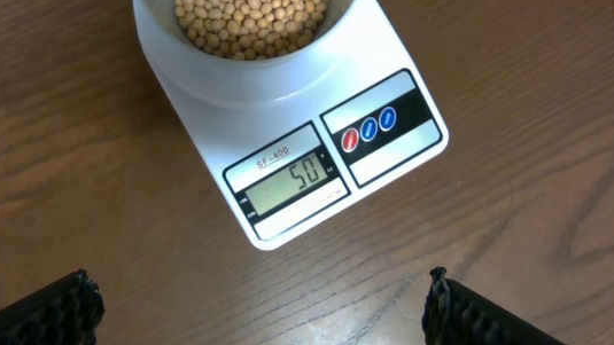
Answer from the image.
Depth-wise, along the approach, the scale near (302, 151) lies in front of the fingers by 152 mm.
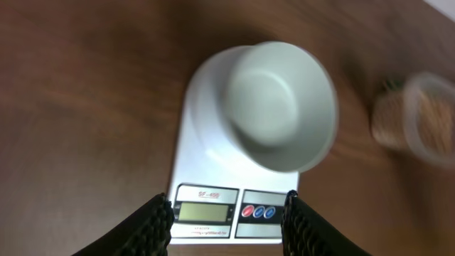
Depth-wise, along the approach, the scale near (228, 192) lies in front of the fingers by 121 mm.
